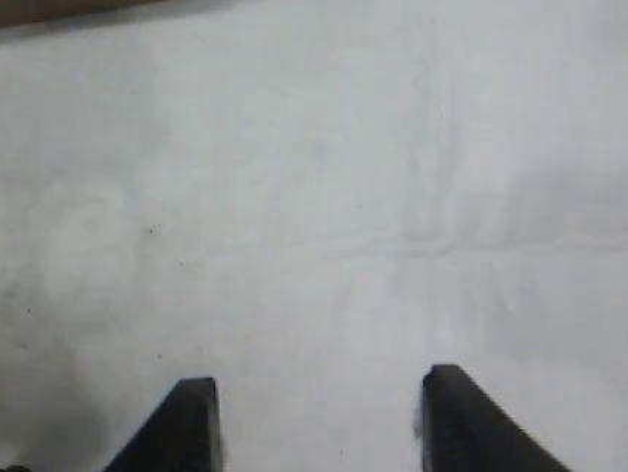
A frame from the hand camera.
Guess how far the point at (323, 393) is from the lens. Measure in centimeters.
24.4 cm
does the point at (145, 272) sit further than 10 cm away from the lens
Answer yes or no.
yes
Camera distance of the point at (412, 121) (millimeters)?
255 mm
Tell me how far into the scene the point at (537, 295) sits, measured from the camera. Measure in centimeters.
23.6 cm
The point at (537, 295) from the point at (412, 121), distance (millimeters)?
73 mm
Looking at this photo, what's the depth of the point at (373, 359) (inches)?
9.6 in
